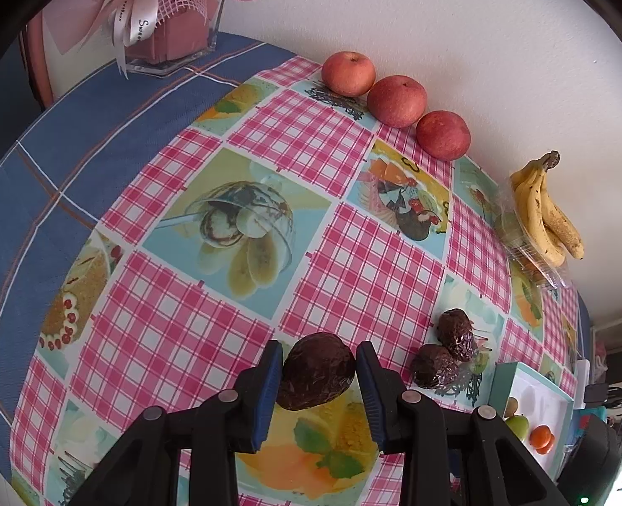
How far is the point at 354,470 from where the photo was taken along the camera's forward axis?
0.140 m

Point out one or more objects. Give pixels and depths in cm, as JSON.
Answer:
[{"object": "date", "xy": [316, 372], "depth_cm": 10.6}]

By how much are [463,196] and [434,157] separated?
2.57 inches

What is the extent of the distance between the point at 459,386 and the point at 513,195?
0.251 metres

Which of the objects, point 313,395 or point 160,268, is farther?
point 160,268

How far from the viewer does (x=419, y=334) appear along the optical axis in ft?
0.655

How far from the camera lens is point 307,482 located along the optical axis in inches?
5.04

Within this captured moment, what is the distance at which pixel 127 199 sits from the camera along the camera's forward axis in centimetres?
16.9

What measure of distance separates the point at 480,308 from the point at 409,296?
0.103 metres

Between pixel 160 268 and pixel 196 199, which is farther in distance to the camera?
pixel 196 199

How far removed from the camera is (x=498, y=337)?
22.7 centimetres

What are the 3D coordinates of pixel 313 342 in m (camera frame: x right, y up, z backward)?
(0.001, -0.041, -0.114)

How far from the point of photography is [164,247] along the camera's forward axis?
0.543 feet

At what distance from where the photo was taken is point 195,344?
14.9cm

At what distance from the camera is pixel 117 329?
0.439ft

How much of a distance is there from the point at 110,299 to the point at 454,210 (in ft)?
1.151

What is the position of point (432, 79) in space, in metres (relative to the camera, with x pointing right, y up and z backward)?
(0.176, 0.265, -0.288)

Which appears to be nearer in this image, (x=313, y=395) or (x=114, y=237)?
(x=313, y=395)
